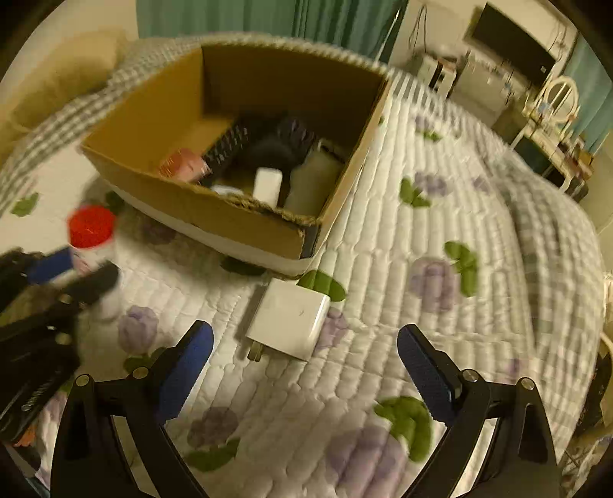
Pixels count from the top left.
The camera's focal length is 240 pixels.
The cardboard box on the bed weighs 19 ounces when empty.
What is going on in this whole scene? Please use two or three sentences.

Black gripper fingers with blue pads are held over a quilted bedspread patterned with purple flowers and green leaves. On the bed are an open cardboard box holding mixed items, a small white block and a red-capped container, with part of another robot arm at the left. In the background there are teal curtains, a dark wall-mounted screen and a small table with a round mirror.

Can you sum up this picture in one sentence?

A gripper reaches over a bed with a floral quilt, where a small white block lies in front of an open cardboard box of assorted items.

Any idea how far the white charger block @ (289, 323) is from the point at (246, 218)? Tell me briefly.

8.6 cm or so.

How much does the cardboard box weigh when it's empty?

19 ounces

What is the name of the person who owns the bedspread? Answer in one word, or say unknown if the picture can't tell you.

Unknown

